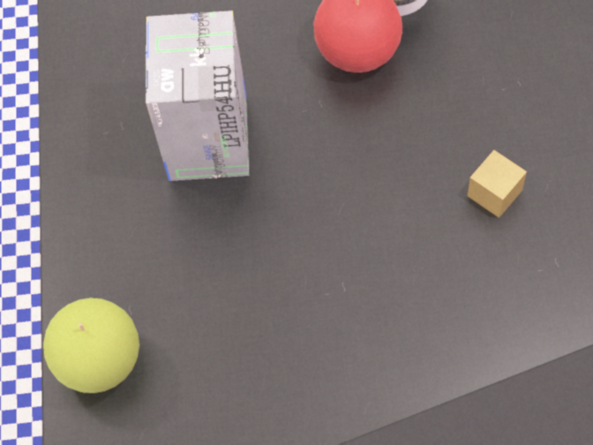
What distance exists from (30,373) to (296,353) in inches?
41.93

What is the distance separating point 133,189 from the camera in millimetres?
1051

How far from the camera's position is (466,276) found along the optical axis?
39.47 inches

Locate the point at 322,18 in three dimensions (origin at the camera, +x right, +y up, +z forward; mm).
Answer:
(21, 167, 1049)

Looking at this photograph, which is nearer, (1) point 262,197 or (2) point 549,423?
(2) point 549,423

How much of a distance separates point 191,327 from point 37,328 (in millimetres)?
1047

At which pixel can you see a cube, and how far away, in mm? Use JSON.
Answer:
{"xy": [496, 184], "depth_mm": 1002}

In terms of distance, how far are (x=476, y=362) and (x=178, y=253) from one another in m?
0.250

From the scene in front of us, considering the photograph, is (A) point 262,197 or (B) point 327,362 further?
(A) point 262,197

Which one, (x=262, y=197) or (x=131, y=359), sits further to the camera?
(x=262, y=197)

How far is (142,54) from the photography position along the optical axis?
1.110 metres

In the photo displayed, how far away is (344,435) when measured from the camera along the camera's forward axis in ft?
3.120

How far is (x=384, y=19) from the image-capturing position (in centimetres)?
104.0

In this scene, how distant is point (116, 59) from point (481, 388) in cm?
42.5

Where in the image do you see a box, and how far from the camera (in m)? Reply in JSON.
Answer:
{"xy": [197, 94], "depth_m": 0.944}

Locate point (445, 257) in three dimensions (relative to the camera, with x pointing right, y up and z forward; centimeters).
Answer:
(11.7, -2.7, 101.1)

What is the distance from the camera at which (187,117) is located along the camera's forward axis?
37.99 inches

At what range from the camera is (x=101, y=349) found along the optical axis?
3.039 feet

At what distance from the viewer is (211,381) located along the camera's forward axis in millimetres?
975
